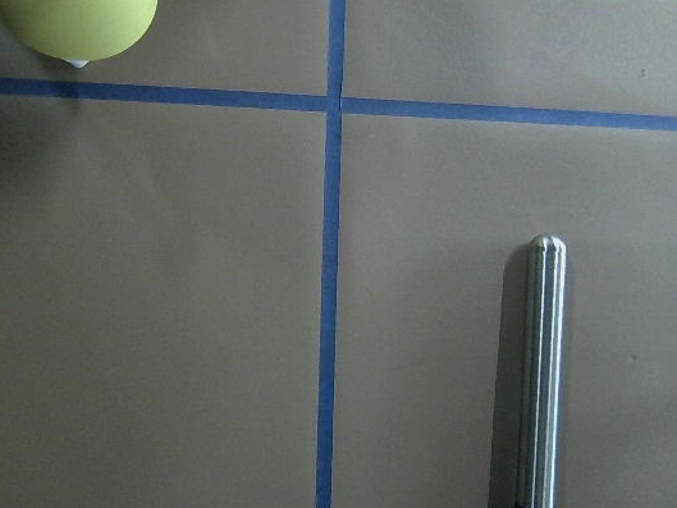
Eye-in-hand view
- distance from camera to the spot at [88, 192]: 36.2 cm
- closer: the spot at [53, 49] or the spot at [477, 237]: The spot at [53, 49]
- d(the spot at [430, 297], the spot at [88, 192]): 21.9 cm
- distance the spot at [53, 49] to the spot at [634, 133]: 34.4 cm
- point-to-point distance the spot at [204, 324]–the spot at [477, 237]: 18.1 cm
